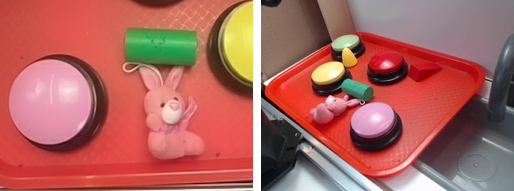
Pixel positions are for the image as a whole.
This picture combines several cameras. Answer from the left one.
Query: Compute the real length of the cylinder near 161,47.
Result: about 0.062 m
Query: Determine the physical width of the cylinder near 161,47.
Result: about 0.030 m
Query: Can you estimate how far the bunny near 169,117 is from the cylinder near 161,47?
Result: about 0.059 m
